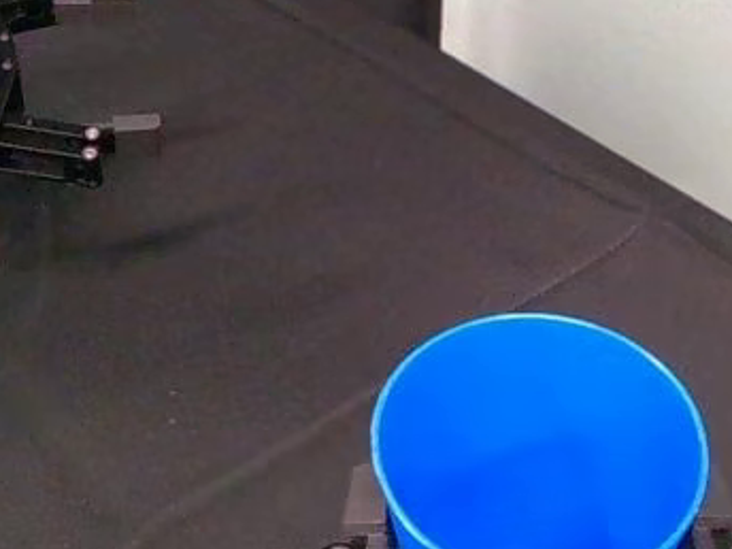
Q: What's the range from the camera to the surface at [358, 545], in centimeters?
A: 16.2 centimeters
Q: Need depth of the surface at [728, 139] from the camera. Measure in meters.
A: 0.731 meters
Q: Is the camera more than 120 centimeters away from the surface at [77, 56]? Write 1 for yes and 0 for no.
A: 0
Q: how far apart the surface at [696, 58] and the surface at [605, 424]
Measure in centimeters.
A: 65.0 centimeters
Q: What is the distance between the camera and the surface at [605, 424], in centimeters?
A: 17.5 centimeters
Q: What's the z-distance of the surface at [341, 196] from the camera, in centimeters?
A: 46.8 centimeters
